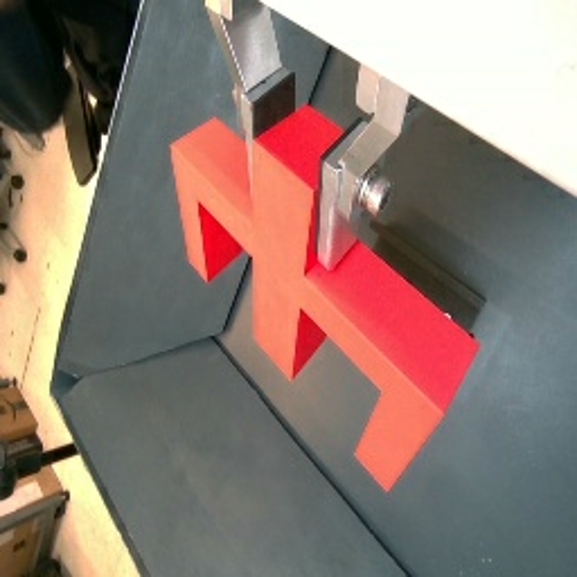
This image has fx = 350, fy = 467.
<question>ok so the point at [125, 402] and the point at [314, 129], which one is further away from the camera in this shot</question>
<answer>the point at [125, 402]</answer>
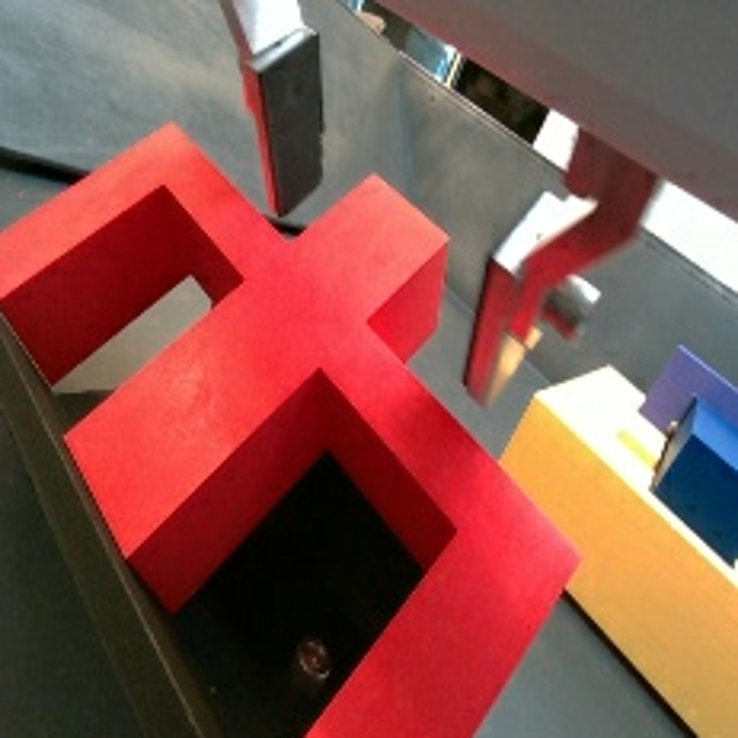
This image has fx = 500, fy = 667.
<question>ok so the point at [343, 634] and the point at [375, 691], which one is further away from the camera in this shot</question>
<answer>the point at [343, 634]</answer>
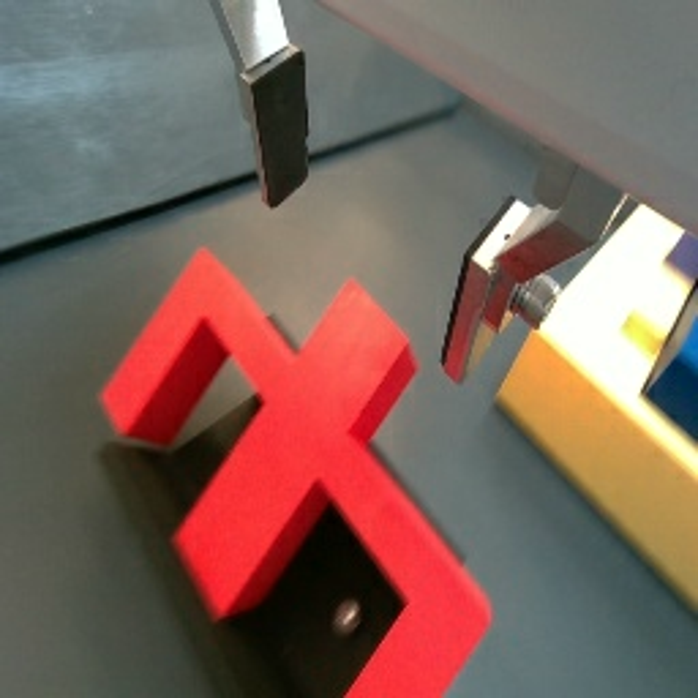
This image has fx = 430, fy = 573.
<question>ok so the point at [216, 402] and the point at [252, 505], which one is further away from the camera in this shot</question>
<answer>the point at [216, 402]</answer>
